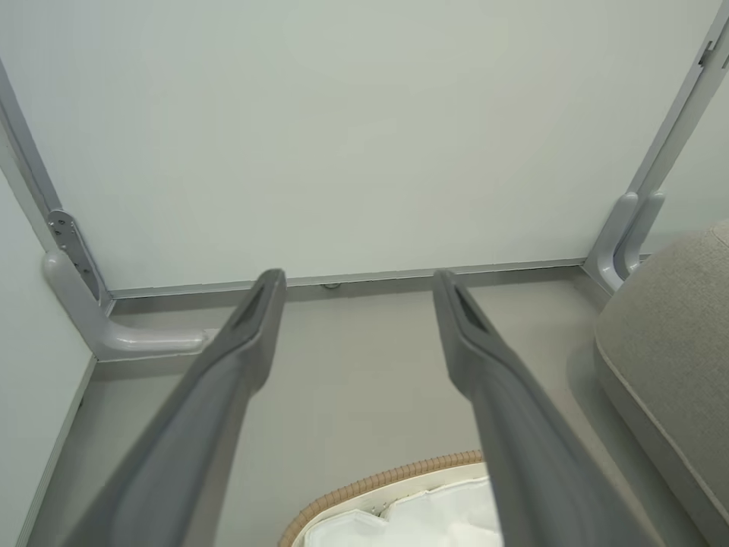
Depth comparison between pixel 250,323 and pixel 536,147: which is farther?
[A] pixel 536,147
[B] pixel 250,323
[A]
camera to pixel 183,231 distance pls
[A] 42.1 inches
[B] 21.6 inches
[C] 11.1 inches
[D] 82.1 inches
[B]
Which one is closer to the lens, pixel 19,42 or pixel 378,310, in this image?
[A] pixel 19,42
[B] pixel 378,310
[A]
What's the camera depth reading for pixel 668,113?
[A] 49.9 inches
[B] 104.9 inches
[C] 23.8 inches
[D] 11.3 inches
[C]
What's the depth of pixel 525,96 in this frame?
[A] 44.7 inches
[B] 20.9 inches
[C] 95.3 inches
[B]
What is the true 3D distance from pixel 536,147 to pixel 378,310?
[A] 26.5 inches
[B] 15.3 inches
[B]
